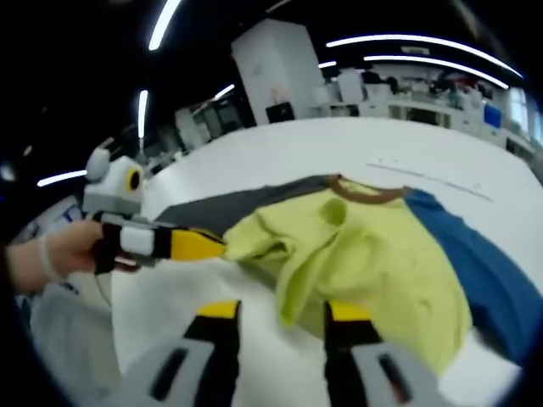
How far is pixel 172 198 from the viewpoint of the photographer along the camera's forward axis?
1.664ft

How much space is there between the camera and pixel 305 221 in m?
0.188

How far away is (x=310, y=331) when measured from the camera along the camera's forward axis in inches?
4.96

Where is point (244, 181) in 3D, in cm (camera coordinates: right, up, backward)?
(-8.5, 9.3, -42.3)

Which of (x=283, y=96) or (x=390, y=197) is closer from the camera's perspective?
(x=390, y=197)

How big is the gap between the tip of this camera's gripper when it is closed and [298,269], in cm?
2.1

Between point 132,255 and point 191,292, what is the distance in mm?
91

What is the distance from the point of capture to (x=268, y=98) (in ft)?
7.732

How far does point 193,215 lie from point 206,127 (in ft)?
17.741

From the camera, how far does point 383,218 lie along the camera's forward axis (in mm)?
199

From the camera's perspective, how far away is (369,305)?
12.6 centimetres

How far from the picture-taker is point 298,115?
7.629 feet

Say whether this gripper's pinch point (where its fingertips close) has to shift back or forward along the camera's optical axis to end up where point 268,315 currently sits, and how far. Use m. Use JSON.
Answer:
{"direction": "forward", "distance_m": 0.021}

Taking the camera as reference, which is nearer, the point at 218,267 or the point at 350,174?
the point at 218,267

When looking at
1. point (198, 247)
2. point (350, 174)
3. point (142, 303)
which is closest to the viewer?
point (198, 247)

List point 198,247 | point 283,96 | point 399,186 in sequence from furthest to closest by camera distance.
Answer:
point 283,96, point 399,186, point 198,247

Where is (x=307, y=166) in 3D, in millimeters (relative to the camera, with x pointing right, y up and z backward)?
(64, 120, -392)

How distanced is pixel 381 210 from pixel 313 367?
199mm

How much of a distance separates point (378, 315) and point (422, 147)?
485mm

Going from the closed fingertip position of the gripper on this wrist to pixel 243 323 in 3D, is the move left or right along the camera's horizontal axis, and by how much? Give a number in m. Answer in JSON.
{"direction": "left", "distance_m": 0.046}

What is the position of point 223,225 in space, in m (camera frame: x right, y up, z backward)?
(-0.093, -0.012, -0.287)

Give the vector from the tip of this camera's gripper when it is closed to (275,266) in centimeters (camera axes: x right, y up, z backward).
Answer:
(-1.5, 1.4, -2.4)

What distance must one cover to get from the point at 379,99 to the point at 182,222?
234.6 centimetres

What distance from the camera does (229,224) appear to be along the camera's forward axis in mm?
284

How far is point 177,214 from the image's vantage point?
1.282ft

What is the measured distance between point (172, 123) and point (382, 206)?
18.626 feet

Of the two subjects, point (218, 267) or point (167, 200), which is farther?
point (167, 200)
